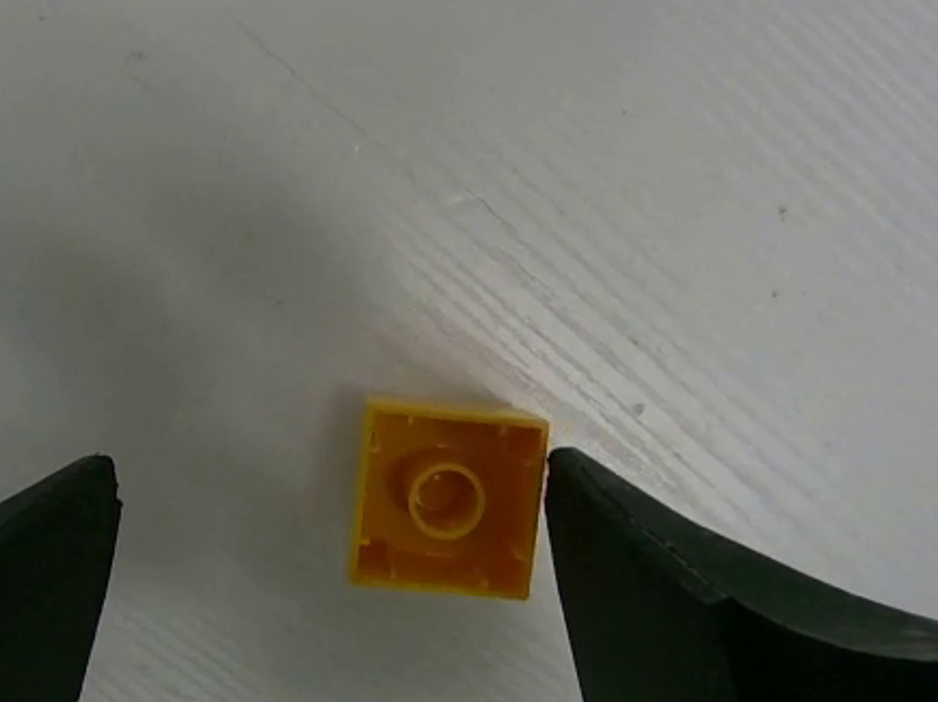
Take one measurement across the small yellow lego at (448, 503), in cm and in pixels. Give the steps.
Physical span ≈ 3.3 cm
Endpoints: (439, 590), (458, 407)
Apparent span = √((458 - 439)² + (590 - 407)²) = 184 px
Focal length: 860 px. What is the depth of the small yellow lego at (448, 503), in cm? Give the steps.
Depth = focal length × physical span / apparent span = 860 × 3.3 / 184 = 15.4 cm
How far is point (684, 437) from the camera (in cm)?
17.0
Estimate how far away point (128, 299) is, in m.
0.165
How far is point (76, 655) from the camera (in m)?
0.126
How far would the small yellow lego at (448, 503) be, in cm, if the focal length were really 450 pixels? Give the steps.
Depth = focal length × physical span / apparent span = 450 × 3.3 / 184 = 8.1 cm
